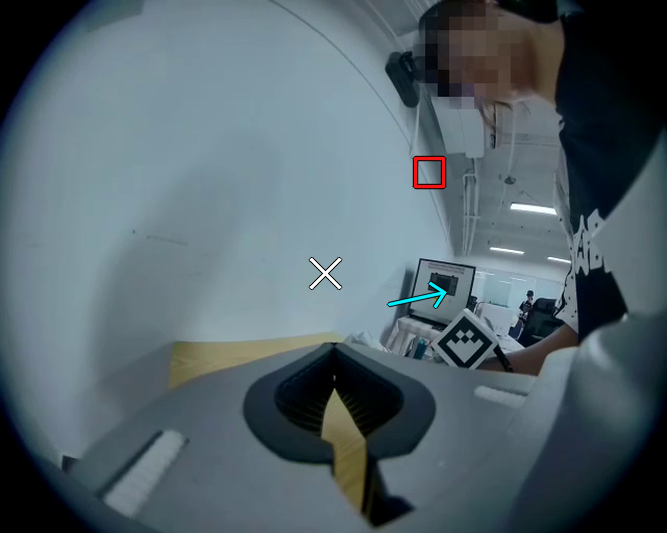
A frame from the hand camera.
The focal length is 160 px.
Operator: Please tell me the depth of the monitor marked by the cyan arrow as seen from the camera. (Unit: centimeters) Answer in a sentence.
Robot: Seen from the camera, the monitor marked by the cyan arrow lies at a depth of 97.5 cm.
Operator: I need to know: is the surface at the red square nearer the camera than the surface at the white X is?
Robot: no
